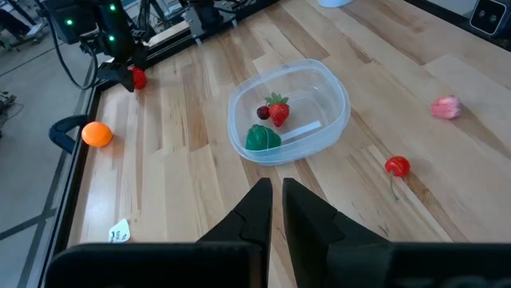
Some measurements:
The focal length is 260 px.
Nudge the strawberry @ (275, 102) a little leftward in the picture: are the red tomato @ (398, 164) and the strawberry @ (275, 102) then closer together or further apart?
Answer:
Further apart.
If the red tomato @ (398, 164) were stacked directly on top of the strawberry @ (275, 102), which way would the red tomato @ (398, 164) have to shift sideways in the image: right or left?
Answer:
Left.
